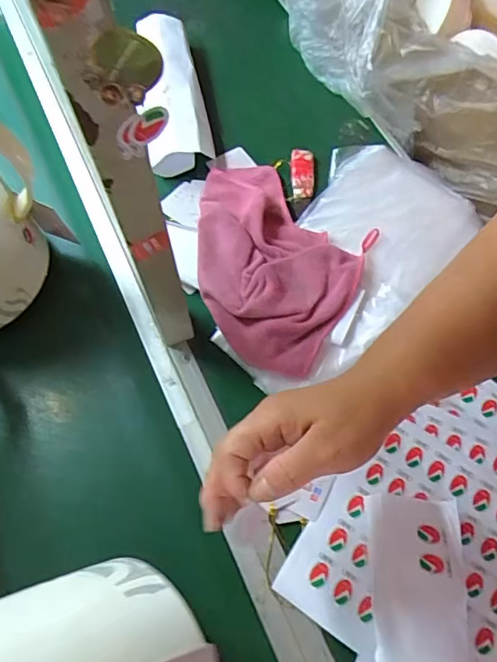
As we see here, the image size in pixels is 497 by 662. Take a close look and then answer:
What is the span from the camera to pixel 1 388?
0.506m

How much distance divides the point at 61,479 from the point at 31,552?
6.5cm

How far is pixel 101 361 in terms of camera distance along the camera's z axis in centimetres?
51.6

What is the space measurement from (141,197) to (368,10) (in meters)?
0.436

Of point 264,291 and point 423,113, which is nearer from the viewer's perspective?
point 264,291

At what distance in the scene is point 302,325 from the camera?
0.490 meters

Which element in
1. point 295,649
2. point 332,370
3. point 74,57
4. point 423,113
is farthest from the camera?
point 423,113

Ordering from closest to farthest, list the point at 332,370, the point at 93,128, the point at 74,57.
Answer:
the point at 74,57, the point at 93,128, the point at 332,370

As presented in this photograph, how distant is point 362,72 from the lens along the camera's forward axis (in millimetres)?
581

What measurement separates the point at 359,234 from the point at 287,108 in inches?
9.84

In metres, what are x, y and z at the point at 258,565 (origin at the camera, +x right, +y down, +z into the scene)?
(0.008, 0.196, 0.421)

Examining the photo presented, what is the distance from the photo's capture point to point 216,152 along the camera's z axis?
62.2cm

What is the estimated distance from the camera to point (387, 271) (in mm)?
536

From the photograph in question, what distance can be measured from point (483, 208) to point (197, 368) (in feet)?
1.341

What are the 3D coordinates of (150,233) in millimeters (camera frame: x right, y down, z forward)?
(-66, -66, 346)

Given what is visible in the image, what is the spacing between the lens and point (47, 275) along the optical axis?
52.9 centimetres

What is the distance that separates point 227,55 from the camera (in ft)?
2.329

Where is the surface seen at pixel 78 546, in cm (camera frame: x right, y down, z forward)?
(-15.2, 19.3, 45.5)

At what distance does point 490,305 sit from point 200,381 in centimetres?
26.7

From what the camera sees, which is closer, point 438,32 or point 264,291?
point 264,291

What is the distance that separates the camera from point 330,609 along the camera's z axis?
1.307 ft

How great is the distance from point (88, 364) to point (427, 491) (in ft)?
1.129

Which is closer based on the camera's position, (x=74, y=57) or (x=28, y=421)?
(x=74, y=57)
